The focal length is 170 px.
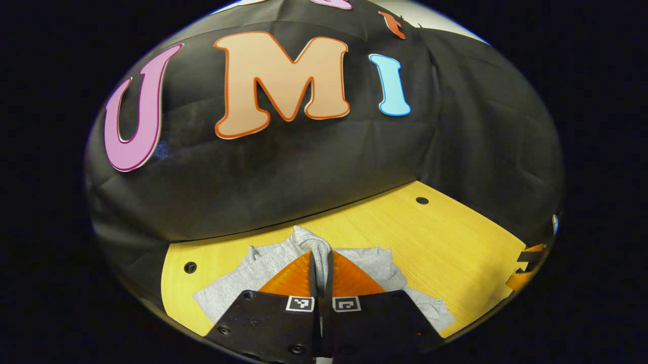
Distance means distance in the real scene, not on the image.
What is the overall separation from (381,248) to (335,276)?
0.29 meters

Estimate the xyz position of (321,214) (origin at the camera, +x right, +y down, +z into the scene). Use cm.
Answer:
(-1.0, 11.0, 50.6)

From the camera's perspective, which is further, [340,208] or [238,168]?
[340,208]

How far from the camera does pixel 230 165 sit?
303 millimetres

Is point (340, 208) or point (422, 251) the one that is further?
point (340, 208)

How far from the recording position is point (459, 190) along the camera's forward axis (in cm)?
56.7

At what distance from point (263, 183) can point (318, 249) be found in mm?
273

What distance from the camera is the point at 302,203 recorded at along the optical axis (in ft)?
1.46

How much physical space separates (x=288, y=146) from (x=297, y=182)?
108mm

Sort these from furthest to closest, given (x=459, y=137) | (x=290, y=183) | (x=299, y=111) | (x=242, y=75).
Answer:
(x=459, y=137) → (x=290, y=183) → (x=299, y=111) → (x=242, y=75)

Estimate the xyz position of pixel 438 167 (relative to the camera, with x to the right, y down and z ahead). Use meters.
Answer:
(0.566, -0.091, 0.657)

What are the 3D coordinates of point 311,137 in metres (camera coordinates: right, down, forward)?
(-0.030, -0.122, 0.365)

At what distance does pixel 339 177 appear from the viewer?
45.5 cm

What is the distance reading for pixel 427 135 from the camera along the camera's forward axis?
0.57 metres

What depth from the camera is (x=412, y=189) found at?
61.0 cm

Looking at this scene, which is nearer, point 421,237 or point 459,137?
point 421,237

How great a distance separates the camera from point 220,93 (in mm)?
215

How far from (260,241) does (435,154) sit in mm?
824

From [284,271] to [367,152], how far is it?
1.349 ft

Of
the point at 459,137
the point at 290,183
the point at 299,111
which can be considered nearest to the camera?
the point at 299,111

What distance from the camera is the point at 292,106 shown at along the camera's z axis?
11.82 inches

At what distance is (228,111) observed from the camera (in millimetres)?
240

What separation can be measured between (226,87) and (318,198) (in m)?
0.40
